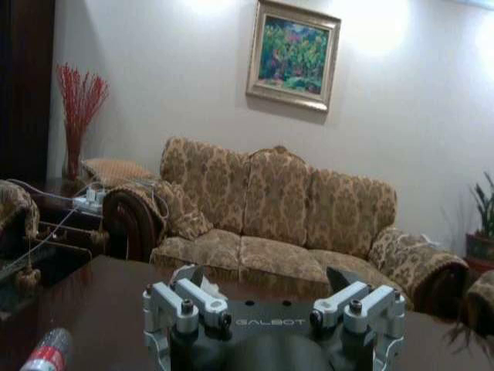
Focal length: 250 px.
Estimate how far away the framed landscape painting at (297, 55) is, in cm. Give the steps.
Actual size ≈ 75.9 cm
Edge pixels: (252, 49), (334, 61)
Size in pixels = √((334 − 252)² + (61 − 49)²) = 83 px
Depth = focal length × actual size ÷ size in pixels = 250 × 75.9 ÷ 83 = 228.6 cm
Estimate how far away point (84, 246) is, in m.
1.57
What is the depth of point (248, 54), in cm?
229.6
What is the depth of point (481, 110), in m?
2.36
